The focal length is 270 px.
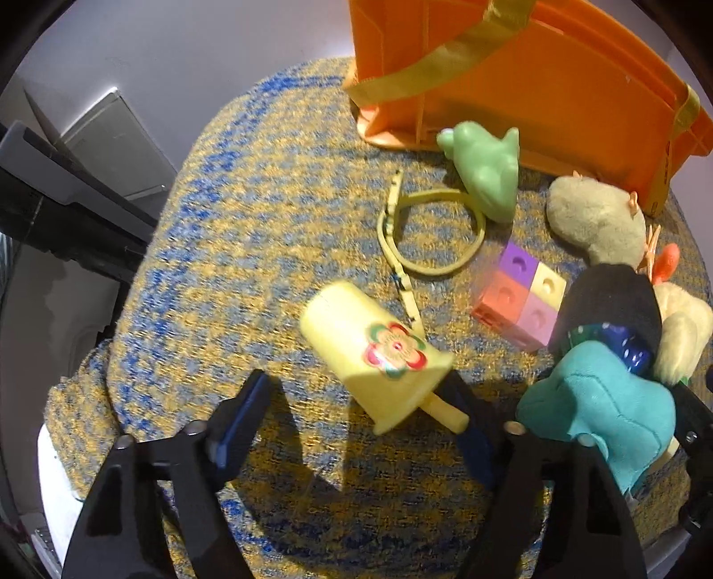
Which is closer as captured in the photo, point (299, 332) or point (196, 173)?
point (299, 332)

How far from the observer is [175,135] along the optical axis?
1.121ft

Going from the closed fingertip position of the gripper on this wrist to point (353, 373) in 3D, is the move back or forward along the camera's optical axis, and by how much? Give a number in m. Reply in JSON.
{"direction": "back", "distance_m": 0.039}

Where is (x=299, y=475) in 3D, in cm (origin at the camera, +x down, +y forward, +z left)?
(8.1, 10.5, 2.5)

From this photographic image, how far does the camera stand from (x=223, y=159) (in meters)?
0.175

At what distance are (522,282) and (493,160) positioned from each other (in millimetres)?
63

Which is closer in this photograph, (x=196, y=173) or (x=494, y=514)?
(x=494, y=514)

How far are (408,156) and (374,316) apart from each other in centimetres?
12.1

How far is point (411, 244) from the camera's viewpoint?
0.452 ft

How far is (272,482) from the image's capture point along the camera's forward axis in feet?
0.343

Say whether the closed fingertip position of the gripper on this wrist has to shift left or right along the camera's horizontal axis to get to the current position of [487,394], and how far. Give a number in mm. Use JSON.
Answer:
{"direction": "right", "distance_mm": 62}

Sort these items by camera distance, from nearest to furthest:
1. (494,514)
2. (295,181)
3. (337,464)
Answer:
(494,514) → (337,464) → (295,181)

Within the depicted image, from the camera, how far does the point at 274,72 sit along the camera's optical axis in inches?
9.11

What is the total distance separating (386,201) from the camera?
0.147 meters

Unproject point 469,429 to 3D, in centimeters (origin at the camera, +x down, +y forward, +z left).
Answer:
(4.3, 7.8, -3.8)

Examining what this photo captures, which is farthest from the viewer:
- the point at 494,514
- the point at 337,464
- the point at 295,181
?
the point at 295,181

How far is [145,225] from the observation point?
0.416 m

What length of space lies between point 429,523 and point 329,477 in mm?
53

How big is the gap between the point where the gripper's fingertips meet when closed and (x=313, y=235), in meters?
0.074

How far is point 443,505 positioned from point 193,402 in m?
0.134

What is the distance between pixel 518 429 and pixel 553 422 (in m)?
0.027

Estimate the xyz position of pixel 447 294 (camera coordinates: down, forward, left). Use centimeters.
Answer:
(-0.3, 12.7, -4.5)

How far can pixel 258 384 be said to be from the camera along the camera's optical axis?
98mm

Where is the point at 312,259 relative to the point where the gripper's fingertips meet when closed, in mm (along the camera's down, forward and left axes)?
(-55, 9, 21)

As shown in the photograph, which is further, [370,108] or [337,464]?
[370,108]

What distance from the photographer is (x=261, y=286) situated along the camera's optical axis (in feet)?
0.451
